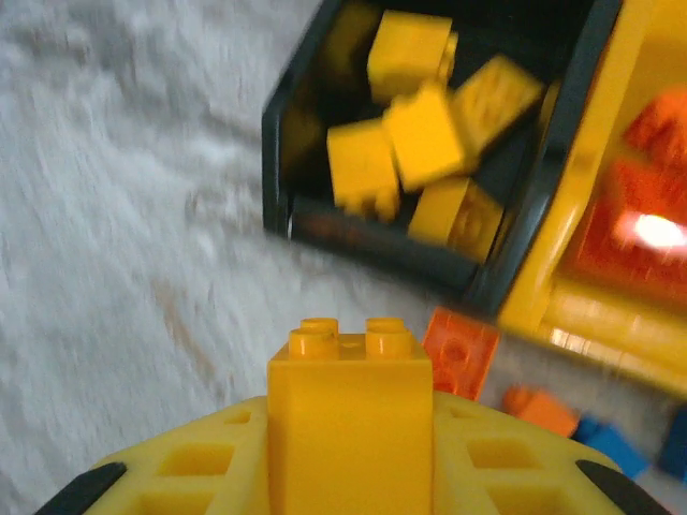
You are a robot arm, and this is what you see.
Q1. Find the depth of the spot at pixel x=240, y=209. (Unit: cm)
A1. 25.6

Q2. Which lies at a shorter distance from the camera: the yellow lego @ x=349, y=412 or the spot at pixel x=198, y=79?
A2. yellow lego @ x=349, y=412

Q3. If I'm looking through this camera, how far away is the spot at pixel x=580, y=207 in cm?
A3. 14.4

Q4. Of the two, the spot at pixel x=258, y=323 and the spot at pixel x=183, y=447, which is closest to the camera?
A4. spot at pixel x=183, y=447

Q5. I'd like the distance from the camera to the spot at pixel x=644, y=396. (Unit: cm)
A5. 19.4

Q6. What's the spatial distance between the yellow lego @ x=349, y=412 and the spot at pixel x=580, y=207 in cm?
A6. 11.6

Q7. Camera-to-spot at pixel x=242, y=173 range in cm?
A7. 26.3

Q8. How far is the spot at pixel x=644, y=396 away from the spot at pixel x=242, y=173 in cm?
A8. 24.6

